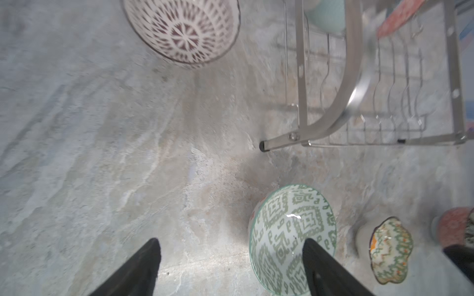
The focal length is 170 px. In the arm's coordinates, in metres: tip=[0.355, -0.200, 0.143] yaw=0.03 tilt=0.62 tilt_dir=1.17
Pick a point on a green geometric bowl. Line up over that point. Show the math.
Green geometric bowl: at (287, 225)
Spot straight below the gripper: (203, 202)
Offset right in the image ~ 0.122 m
Offset up in the image ~ -0.037 m
Image right, in the arm's axes = (cos(yaw), sin(yaw)) = (cos(0.03), sin(0.03)) = (1.000, 0.030)
Image up, in the arm's axes = (-sin(yaw), cos(yaw)) = (-0.030, 1.000)
Move = offset right * image right + offset up * image up = 0.122 * (1.000, 0.030) + (-0.037) * (-0.030, 1.000) = (0.123, -0.033) m
New position = tip + move = (0.355, -0.200) + (0.123, -0.033) = (0.478, -0.233) m
Distance to move = sqrt(0.123**2 + (-0.033)**2) = 0.127 m
Lined up before the move (within 0.02 m)? 0.127 >= 0.02, so no
